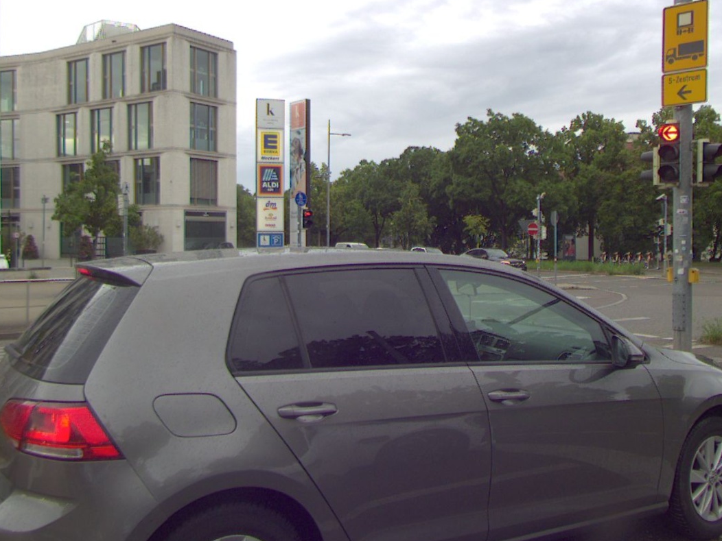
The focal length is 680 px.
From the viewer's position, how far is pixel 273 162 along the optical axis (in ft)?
128

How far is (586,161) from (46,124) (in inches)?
1851

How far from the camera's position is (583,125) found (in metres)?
69.7

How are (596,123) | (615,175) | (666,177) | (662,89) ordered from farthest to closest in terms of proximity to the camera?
(596,123) > (666,177) > (615,175) > (662,89)

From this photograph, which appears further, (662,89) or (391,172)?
(391,172)

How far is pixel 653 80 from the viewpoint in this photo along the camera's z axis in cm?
952

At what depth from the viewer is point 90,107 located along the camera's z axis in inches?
2057

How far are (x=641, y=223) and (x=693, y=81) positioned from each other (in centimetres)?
5114

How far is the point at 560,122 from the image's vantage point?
7327 cm

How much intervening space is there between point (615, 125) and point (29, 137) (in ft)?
166

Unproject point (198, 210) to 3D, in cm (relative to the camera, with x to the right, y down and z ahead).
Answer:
(-1214, -428, 4995)

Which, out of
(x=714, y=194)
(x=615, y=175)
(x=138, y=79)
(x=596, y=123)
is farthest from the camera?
(x=596, y=123)

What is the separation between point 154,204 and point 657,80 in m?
43.4

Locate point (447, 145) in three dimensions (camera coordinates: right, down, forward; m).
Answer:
(8.02, -11.28, 62.67)

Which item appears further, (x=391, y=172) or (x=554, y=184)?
(x=391, y=172)

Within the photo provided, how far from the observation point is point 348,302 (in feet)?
11.4

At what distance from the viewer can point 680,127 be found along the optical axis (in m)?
54.8

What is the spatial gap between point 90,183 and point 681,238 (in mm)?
48288

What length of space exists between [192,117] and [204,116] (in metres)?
1.30

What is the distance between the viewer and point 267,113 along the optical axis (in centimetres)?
3888

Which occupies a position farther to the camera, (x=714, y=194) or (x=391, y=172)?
(x=391, y=172)

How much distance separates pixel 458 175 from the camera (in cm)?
6057

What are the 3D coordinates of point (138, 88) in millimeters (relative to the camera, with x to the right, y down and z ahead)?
(-16343, -12825, 48790)
